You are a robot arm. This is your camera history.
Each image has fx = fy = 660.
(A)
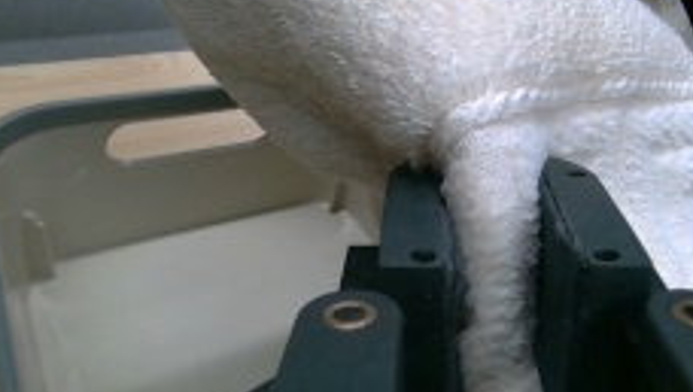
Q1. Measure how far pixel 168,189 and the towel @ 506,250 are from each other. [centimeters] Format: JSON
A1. {"value_cm": 28.3}

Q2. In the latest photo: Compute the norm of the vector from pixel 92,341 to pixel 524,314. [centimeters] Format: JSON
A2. {"value_cm": 26.6}

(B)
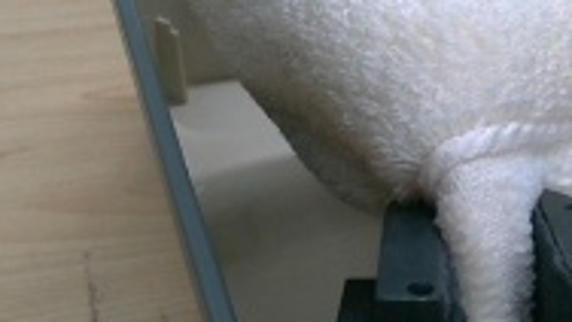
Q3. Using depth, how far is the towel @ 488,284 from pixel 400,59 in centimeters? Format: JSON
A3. {"value_cm": 3.6}

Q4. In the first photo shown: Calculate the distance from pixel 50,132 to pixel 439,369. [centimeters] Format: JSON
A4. {"value_cm": 26.7}

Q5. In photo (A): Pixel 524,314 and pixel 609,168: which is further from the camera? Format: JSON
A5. {"value": "pixel 609,168"}

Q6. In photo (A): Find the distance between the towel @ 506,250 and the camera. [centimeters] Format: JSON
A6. {"value_cm": 9.2}

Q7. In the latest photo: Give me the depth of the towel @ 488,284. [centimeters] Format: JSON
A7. {"value_cm": 8.8}

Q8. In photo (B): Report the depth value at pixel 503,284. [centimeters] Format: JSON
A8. {"value_cm": 8.8}

